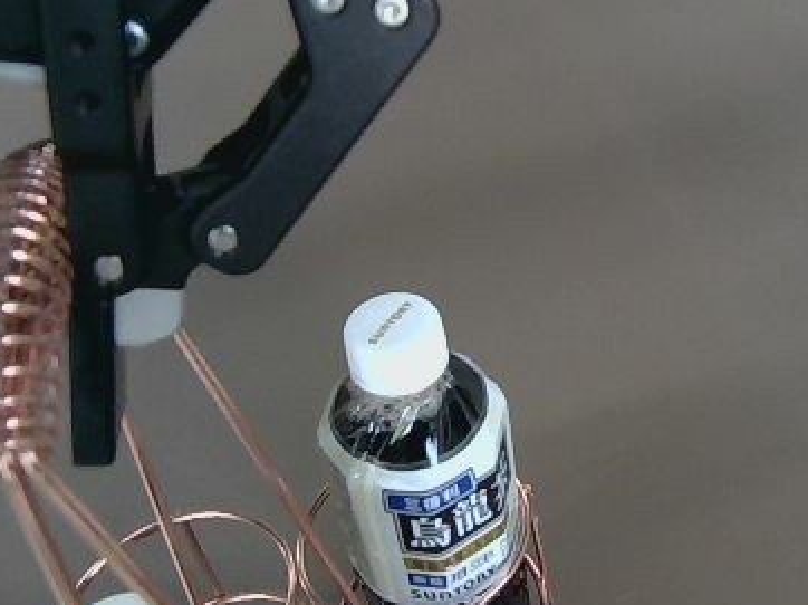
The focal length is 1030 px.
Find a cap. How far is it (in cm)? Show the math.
Position in the image: (396, 342)
Edges: (385, 296), (405, 395)
Size in the image = √((405 − 385)² + (395 − 296)²) = 101 px
True size ≈ 3.1 cm
Distance from the camera = focal length × true size ÷ size in the image = 1030 × 3.1 ÷ 101 = 31.6 cm
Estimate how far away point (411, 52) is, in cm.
16.3
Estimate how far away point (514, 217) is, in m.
0.702
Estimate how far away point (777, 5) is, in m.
0.873
